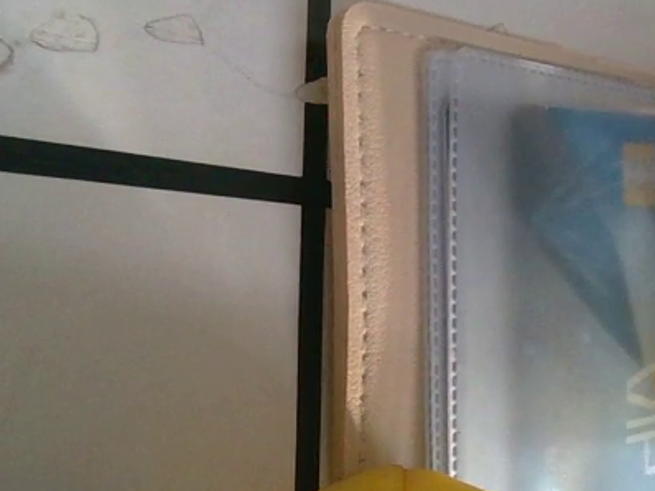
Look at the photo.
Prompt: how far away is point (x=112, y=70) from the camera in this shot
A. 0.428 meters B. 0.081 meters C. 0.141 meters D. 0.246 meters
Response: B

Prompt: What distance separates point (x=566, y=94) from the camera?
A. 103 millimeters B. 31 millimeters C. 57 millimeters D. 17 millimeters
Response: A

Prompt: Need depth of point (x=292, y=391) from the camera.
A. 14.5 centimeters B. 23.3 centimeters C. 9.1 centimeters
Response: C

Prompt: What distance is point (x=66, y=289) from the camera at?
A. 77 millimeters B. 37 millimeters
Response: A

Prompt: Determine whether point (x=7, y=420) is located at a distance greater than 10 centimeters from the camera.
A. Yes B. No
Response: B

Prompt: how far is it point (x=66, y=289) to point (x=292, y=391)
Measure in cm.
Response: 3.2 centimeters

